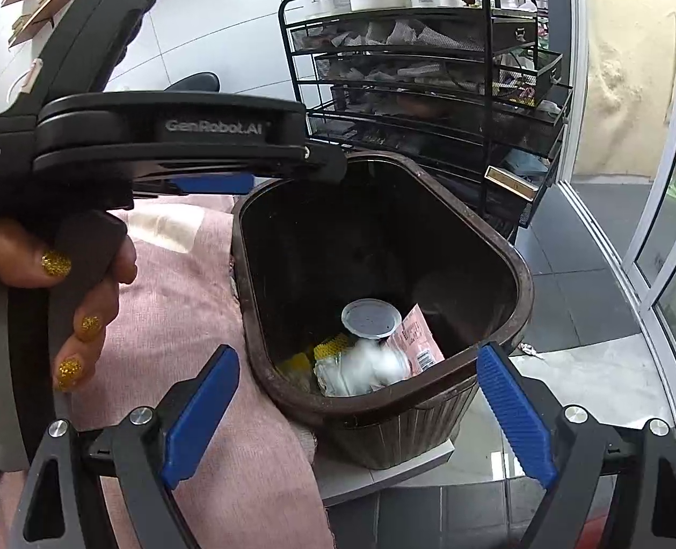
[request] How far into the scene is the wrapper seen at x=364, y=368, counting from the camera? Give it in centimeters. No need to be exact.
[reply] Around 45 centimeters.
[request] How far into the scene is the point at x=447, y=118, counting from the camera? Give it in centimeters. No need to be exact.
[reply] Around 54 centimeters.
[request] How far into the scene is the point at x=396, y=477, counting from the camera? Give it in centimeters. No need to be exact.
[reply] Around 42 centimeters.
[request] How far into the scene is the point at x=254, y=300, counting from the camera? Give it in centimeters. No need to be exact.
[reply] Around 25 centimeters.
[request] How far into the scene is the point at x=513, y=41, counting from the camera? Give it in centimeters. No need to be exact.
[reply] Around 40 centimeters.
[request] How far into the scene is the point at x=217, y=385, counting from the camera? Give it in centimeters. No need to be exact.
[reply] Around 10 centimeters.
